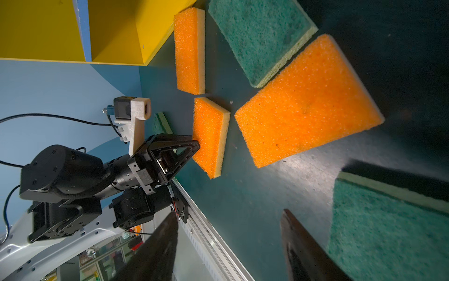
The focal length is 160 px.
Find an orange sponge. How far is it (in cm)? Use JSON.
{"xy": [315, 105], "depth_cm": 12.4}
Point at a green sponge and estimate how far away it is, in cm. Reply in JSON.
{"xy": [267, 28], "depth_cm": 14.3}
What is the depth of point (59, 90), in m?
0.50
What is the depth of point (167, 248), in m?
0.08
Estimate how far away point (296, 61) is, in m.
0.13
